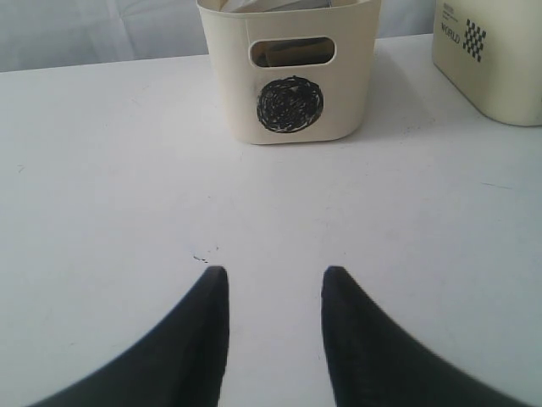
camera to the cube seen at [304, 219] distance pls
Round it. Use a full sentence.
This photo doesn't show any cube.
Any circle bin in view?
Yes
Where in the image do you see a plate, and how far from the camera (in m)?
I don't see the plate anywhere in the frame.
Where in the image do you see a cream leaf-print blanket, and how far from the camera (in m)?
I don't see a cream leaf-print blanket.
